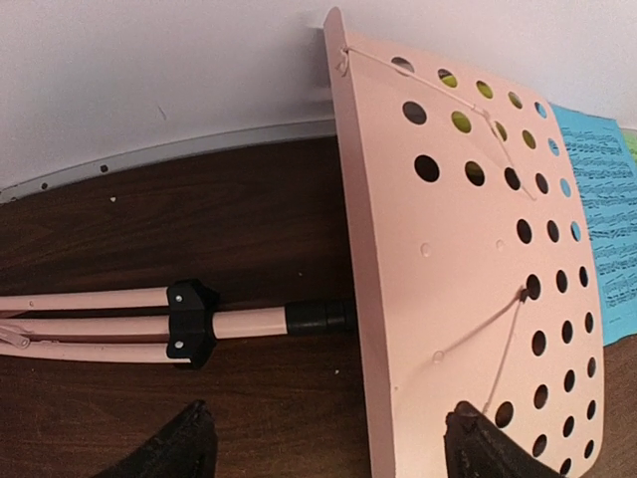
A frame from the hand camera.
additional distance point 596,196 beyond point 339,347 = 5.8 centimetres
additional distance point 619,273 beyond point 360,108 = 12.0 centimetres
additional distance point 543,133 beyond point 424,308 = 8.3 centimetres
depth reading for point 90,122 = 26.6 centimetres
